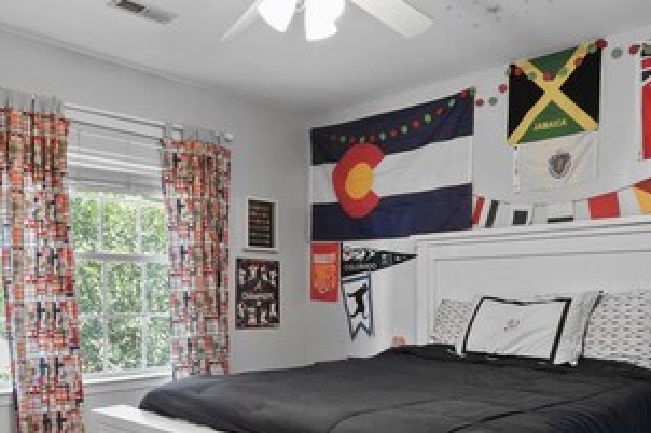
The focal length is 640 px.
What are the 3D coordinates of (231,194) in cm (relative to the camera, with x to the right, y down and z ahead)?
(-65, -13, 459)

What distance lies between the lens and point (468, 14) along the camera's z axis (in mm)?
3334

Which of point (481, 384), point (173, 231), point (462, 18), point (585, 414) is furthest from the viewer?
point (173, 231)

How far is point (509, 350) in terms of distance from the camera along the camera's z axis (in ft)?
10.3

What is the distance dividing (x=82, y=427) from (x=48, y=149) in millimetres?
1564

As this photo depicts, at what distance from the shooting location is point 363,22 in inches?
136

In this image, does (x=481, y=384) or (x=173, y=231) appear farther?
(x=173, y=231)

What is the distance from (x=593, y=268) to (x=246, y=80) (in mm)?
2482

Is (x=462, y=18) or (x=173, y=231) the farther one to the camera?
(x=173, y=231)

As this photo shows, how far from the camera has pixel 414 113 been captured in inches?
176

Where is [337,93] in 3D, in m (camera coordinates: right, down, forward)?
(0.09, -0.84, 4.62)

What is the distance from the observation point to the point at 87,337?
3.90 metres

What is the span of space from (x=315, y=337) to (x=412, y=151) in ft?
5.27

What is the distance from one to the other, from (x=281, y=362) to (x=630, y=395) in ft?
9.37

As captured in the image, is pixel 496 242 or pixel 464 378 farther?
pixel 496 242

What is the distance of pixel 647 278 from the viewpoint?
10.3 feet

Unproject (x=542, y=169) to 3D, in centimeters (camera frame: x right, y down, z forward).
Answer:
(129, -27, 377)

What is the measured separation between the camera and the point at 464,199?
13.5 ft

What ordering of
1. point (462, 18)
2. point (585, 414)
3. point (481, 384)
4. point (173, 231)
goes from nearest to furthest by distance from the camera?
point (585, 414)
point (481, 384)
point (462, 18)
point (173, 231)

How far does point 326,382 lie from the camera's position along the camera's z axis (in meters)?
2.57

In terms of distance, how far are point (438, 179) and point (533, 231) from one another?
2.87 feet

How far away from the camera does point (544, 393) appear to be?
2285 mm

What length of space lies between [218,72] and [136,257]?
1290 mm
